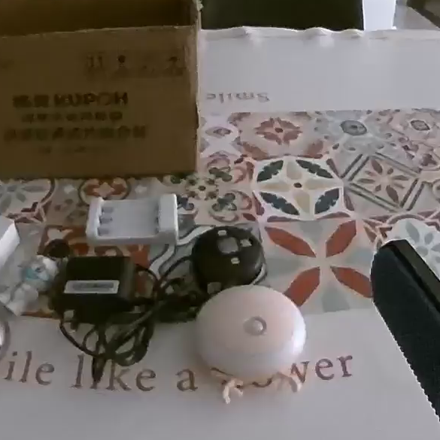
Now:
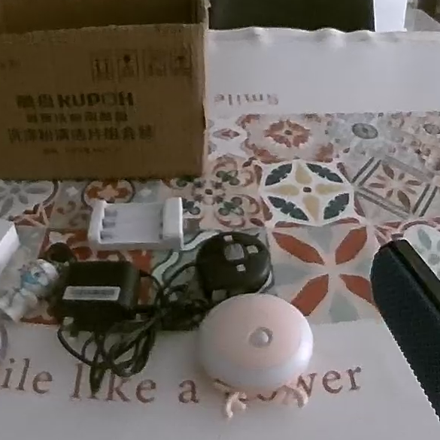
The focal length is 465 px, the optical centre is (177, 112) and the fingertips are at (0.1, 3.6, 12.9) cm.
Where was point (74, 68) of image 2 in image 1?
[69, 69]
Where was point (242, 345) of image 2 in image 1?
[237, 334]
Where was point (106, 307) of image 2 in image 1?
[105, 300]
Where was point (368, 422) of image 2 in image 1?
[361, 408]
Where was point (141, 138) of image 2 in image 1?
[135, 136]
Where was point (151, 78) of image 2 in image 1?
[145, 79]
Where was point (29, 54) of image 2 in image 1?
[25, 56]
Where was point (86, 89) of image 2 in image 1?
[82, 89]
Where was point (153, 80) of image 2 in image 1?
[147, 80]
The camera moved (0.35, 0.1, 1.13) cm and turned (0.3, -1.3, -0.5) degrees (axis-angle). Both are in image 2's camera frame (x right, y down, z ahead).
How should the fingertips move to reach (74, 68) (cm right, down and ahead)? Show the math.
Same point in image 1: (69, 69)
Lens distortion: small
Corrected for the turn = (69, 69) rotated by (-0.3, 1.3, 0.5) degrees = (80, 71)
Disparity in x = 80 - 74 = 6 px, too small to triangulate
Depth: about 36.2 cm
Right of the camera: about -8.2 cm
Down from the camera: about -3.5 cm
Offset = (right, down, depth) - fingertips = (-8.2, -3.5, 36.2) - (0.1, 3.6, 12.9) = (-8.3, -7.1, 23.3) cm
Is that point where the fingertips would close? no
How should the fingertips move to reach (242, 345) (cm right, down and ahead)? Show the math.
Same point in image 1: (237, 334)
Lens distortion: too large to triangulate
Depth: about 23.9 cm
Right of the camera: about 3.7 cm
Down from the camera: about 13.2 cm
Offset = (right, down, depth) - fingertips = (3.7, 13.2, 23.9) - (0.1, 3.6, 12.9) = (3.6, 9.6, 11.0) cm
Is that point where the fingertips would close? no
